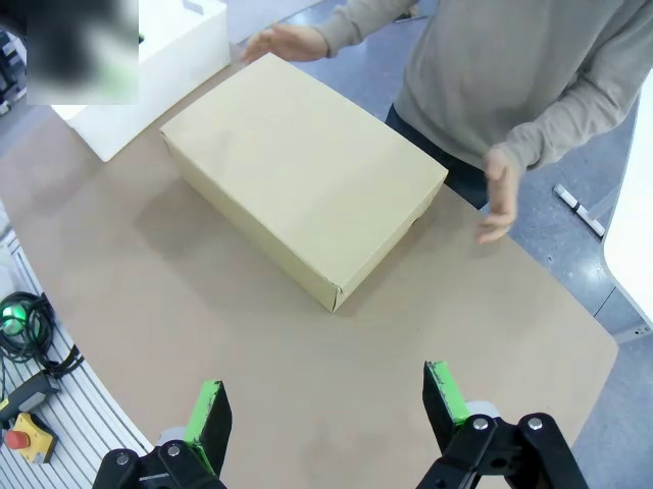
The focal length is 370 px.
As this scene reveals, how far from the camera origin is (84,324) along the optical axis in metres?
0.48

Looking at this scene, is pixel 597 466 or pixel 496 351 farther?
pixel 597 466

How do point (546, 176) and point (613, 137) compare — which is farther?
point (613, 137)

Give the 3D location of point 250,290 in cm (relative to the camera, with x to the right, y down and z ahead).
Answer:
(-10.6, 5.3, 51.1)

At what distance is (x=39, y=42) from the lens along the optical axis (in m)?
0.20

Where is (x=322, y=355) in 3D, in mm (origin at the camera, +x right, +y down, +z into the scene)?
(-5, 136, 482)

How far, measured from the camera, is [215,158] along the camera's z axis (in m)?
0.45

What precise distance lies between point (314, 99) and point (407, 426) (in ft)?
1.52

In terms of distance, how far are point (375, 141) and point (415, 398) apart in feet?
1.13

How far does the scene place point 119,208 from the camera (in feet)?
1.81

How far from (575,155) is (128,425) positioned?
230.7cm

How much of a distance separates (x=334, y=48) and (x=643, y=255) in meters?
0.72

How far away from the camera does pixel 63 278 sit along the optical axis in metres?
0.51

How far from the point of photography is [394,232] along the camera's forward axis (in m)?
0.42

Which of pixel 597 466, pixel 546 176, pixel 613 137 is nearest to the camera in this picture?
pixel 597 466

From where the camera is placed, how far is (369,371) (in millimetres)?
476

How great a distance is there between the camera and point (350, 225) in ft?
1.38

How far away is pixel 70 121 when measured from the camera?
0.46 m

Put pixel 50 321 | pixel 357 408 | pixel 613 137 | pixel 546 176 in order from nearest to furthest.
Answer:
pixel 357 408, pixel 50 321, pixel 546 176, pixel 613 137

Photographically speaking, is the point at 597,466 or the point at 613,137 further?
the point at 613,137

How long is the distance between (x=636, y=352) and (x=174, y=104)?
6.880 ft

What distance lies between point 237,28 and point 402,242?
2.31 m

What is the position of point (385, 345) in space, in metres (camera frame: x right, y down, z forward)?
(0.080, 0.126, 0.488)
